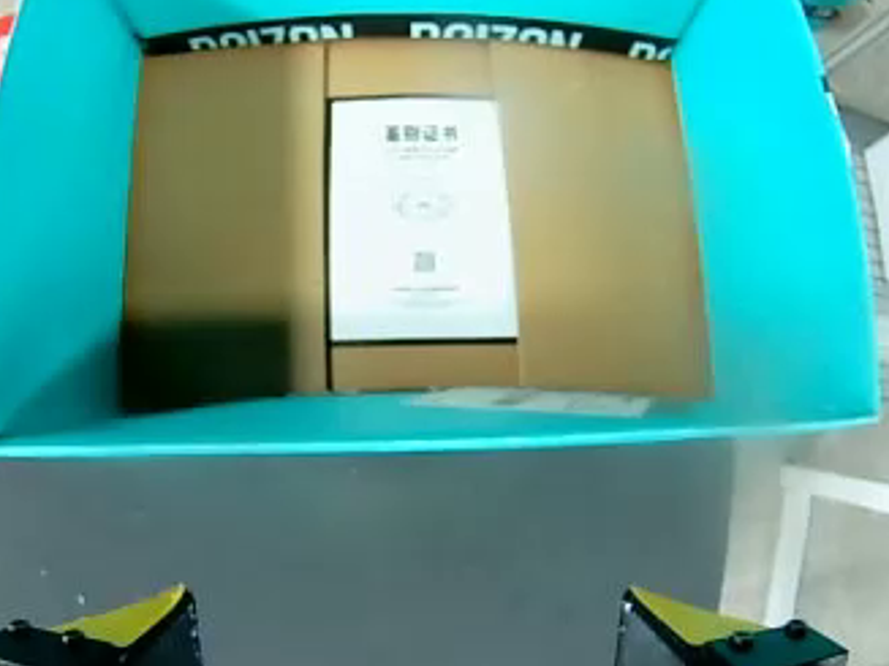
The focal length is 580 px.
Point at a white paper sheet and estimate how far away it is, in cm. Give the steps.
Location: (417, 218)
Endpoints: (329, 223), (506, 218)
Size in the image = √((506 − 329)² + (223 − 218)²) = 177 px
Real size ≈ 11.1 cm
Depth = focal length × real size ÷ size in the image = 580 × 11.1 ÷ 177 = 36.4 cm
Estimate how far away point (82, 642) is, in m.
0.077
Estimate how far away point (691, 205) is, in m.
0.345
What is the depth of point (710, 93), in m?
0.299
